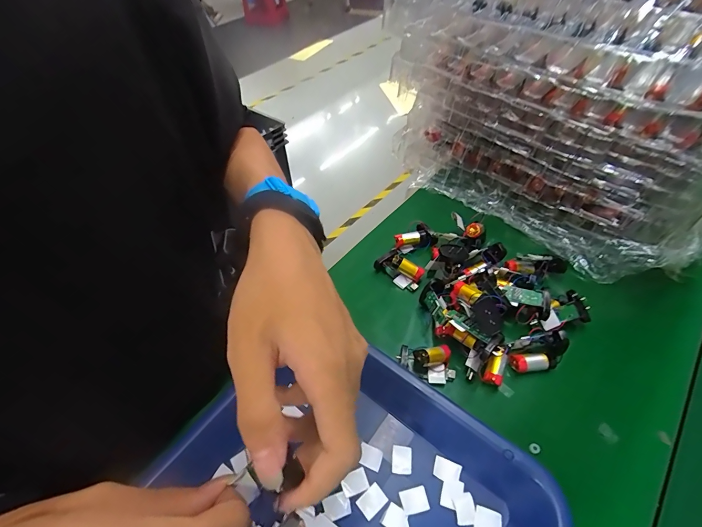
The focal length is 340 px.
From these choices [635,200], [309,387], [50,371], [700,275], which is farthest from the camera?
[700,275]

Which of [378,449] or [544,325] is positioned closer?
[378,449]

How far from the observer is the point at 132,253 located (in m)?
0.283

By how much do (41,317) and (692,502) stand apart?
72.3cm

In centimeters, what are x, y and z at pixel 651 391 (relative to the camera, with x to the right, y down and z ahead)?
(37.0, 15.7, 41.7)

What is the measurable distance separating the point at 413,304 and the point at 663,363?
31.7 cm

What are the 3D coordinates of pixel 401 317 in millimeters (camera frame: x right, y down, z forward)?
(53, 57, 357)

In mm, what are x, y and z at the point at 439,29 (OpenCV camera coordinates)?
(82, -217, 314)

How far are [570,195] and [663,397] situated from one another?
0.887 ft

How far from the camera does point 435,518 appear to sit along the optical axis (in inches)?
9.78

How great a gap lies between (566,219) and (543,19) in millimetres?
204

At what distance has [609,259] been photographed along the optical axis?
356mm

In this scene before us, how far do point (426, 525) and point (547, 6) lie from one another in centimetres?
46.6

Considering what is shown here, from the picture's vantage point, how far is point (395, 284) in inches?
15.01

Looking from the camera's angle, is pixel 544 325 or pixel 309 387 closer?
pixel 309 387

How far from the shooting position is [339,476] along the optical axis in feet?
0.520

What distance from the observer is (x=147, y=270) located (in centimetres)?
28.6

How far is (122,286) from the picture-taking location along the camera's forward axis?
281 millimetres

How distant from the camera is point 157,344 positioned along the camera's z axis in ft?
0.935

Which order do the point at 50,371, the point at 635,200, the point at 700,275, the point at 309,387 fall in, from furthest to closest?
the point at 700,275
the point at 635,200
the point at 50,371
the point at 309,387

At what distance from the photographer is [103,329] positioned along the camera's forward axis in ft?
0.894

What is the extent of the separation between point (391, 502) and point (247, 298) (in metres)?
0.192

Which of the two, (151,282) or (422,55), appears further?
(422,55)
